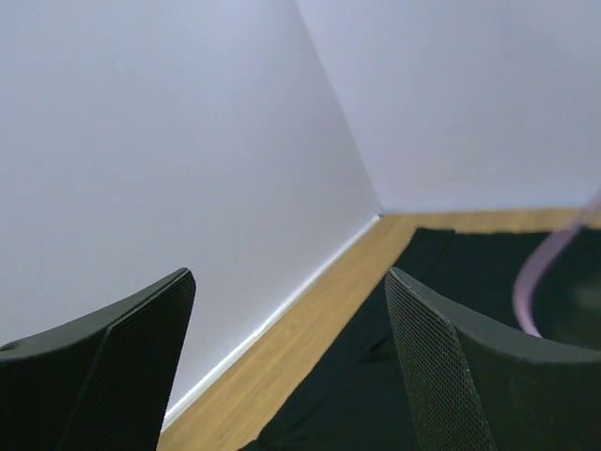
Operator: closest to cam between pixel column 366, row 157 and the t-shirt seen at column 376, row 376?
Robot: The t-shirt seen at column 376, row 376.
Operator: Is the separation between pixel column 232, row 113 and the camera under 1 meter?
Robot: Yes.
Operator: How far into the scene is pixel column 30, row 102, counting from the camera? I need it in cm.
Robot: 58.8 centimeters.
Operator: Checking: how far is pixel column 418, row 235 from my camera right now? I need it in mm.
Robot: 939 millimeters.
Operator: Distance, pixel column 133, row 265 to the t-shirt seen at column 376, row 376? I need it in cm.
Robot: 48.9 centimeters.
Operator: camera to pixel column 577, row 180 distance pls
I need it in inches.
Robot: 29.3 inches.
